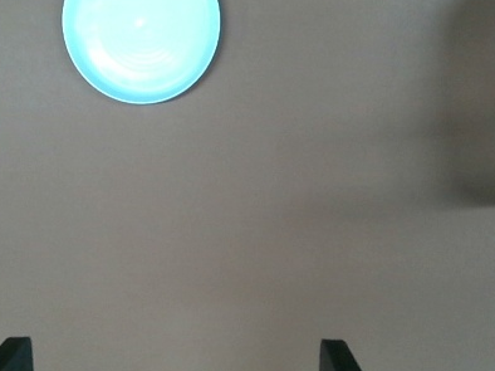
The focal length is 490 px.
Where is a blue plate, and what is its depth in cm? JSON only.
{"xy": [142, 20], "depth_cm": 57.5}
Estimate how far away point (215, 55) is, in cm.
58.2
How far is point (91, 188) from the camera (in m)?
0.625
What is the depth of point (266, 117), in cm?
59.2
